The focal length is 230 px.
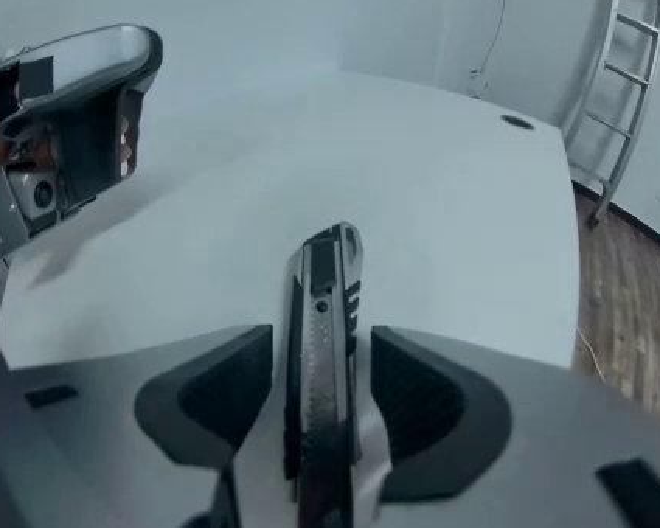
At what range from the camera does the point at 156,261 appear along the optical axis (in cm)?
14.9

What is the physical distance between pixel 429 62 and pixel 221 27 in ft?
3.726

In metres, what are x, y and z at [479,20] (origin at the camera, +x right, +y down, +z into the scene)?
(1.060, -1.519, 0.886)

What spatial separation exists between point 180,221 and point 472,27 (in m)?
1.940

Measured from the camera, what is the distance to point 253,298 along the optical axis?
13.8cm

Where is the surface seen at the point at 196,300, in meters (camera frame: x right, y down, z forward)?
(-0.082, 0.026, 0.135)

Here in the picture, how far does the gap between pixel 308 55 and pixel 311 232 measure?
1.933ft

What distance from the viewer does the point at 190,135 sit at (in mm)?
272

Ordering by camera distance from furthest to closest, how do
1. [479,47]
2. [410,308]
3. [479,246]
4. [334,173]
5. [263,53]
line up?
1. [479,47]
2. [263,53]
3. [334,173]
4. [479,246]
5. [410,308]

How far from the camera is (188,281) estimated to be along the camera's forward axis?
14.2 cm

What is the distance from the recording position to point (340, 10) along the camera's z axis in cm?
41.3

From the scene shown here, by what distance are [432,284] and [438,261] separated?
0.020 metres

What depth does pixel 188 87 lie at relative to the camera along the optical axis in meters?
0.324

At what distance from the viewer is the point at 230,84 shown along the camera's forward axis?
14.93 inches

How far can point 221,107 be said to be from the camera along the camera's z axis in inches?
13.34

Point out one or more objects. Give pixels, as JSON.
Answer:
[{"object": "black-and-grey utility knife", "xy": [323, 283]}]

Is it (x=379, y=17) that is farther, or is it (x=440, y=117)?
(x=379, y=17)

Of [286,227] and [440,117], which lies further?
[440,117]
